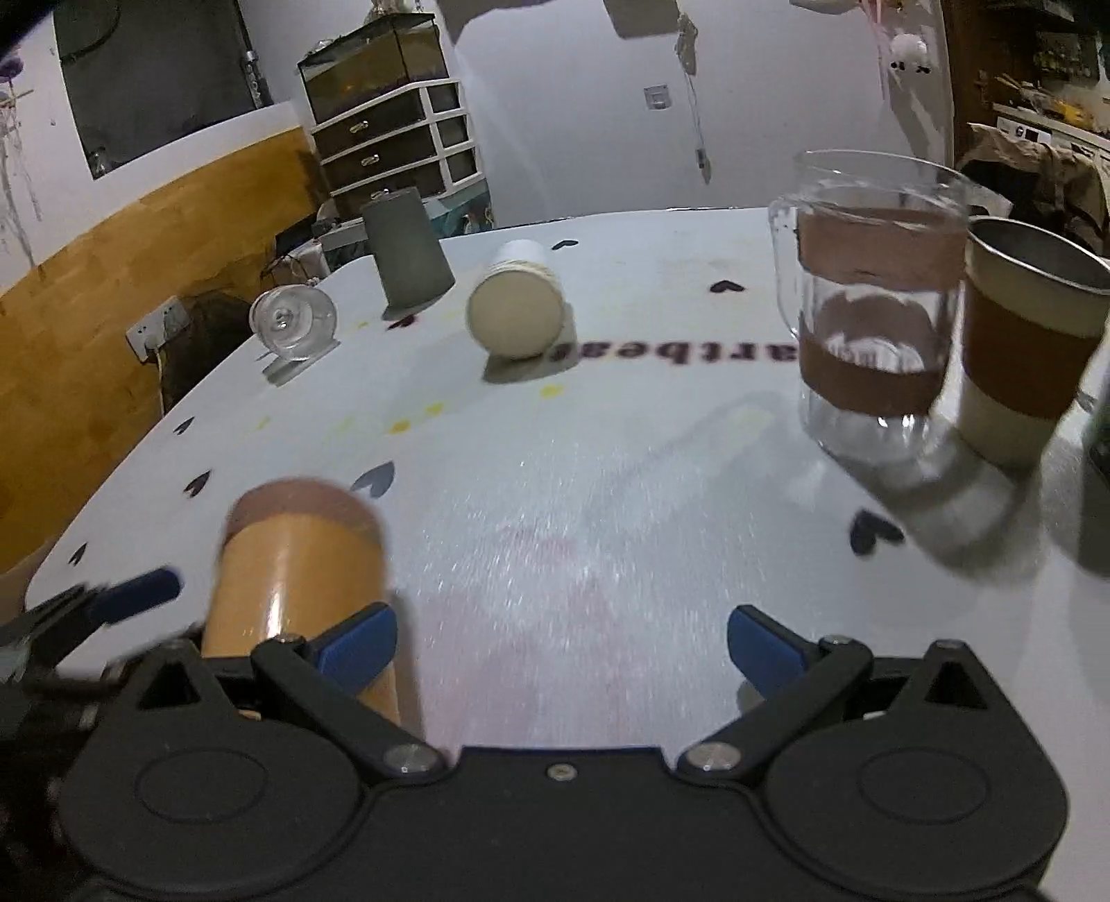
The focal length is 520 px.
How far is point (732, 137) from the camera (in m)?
0.885
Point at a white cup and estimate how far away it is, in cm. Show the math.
Location: (514, 308)
Edges: (480, 277), (562, 328)
Span in pixels = √((562 − 480)² + (328 − 277)²) = 97 px
True span ≈ 5.9 cm
Distance from the camera = focal length × true span ÷ span in pixels = 520 × 5.9 ÷ 97 = 31.6 cm
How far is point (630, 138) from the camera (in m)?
0.962
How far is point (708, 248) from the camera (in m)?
0.422
